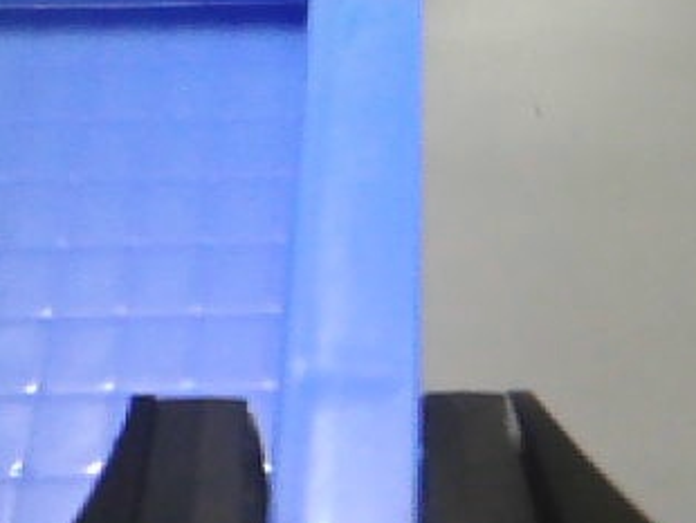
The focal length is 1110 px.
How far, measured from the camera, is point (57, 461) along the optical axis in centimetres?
28.2

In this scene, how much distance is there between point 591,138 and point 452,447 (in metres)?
1.35

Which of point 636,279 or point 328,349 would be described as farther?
point 636,279

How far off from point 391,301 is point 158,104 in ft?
0.70

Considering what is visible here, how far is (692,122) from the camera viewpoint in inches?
55.12

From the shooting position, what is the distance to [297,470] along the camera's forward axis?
0.12 m

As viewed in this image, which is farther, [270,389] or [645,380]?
[645,380]

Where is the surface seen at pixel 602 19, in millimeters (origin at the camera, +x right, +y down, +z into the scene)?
(336, -320, 1455)

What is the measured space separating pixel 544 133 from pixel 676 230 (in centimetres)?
19.8

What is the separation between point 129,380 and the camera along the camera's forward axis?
0.950 ft

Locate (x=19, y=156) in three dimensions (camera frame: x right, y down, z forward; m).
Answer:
(-0.096, -0.031, 0.320)

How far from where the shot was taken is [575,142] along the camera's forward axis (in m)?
1.41

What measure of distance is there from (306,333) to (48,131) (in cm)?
21.0

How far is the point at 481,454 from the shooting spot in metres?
0.10

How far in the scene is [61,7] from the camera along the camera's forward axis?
34.6cm

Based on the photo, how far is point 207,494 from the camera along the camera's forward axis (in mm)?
100

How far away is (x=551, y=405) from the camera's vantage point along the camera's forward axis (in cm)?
124.0

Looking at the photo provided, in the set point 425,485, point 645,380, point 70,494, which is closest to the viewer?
point 425,485

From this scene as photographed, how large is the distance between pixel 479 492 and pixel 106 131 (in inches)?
9.63

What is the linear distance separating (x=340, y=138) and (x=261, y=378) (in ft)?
0.50

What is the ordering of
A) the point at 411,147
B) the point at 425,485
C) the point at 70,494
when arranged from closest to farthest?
the point at 425,485 → the point at 411,147 → the point at 70,494

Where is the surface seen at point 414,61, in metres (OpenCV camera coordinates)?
(0.010, -0.030, 0.164)

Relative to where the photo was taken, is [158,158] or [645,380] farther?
[645,380]
